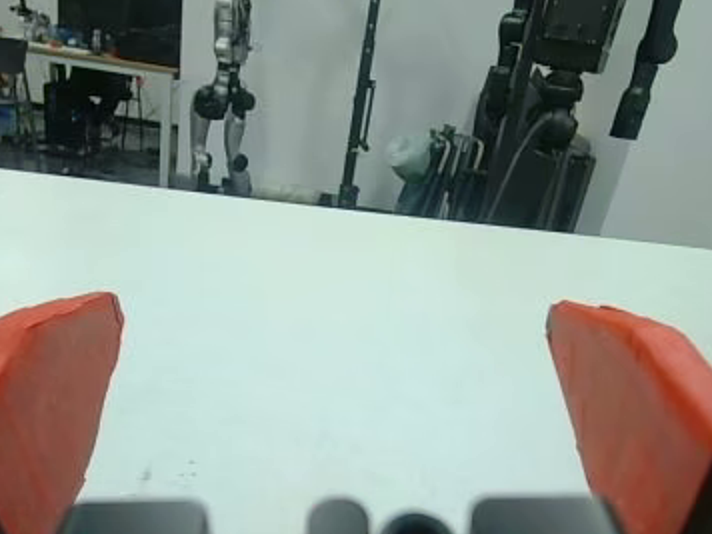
farther from camera: pixel (711, 51) than pixel (213, 103)? Reply YES or NO. YES
farther from camera: pixel (197, 383) than pixel (487, 3)? Reply YES or NO. NO
farther from camera: pixel (689, 143) than pixel (197, 471)? Reply YES or NO. YES
